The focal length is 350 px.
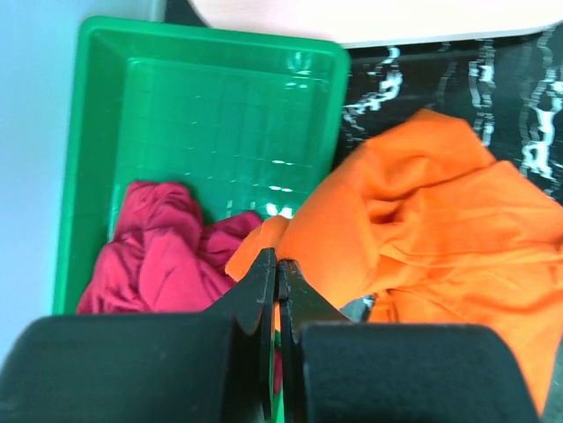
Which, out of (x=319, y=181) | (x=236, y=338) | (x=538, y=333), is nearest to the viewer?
(x=236, y=338)

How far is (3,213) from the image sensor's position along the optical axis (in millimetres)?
273

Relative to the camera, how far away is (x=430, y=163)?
1.019ft

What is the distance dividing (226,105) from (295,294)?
307 millimetres

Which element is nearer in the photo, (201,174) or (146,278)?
(146,278)

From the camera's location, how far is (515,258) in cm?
31.1

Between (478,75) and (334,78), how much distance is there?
0.503 ft

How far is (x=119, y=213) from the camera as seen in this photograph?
0.385m

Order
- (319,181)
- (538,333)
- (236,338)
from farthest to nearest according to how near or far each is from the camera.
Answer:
(538,333), (319,181), (236,338)

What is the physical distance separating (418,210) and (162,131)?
0.272 m

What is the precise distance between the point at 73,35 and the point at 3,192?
153mm

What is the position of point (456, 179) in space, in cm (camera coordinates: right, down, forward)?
(15.8, -2.9, 31.0)

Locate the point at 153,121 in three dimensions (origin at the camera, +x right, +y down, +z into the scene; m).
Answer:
(-0.138, -0.098, 0.373)

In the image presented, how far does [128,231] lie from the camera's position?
0.368 metres

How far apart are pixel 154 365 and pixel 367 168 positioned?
11.04 inches

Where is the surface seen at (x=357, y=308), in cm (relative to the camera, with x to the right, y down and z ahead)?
(7.9, 10.0, 35.5)

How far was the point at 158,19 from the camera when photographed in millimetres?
368

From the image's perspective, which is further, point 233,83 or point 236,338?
point 233,83

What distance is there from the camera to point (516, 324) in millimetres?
319

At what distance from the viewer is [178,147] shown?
37.2cm

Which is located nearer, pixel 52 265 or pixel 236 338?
pixel 236 338

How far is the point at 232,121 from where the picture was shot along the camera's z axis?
1.193 feet

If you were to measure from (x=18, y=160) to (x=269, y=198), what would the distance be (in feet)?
0.723
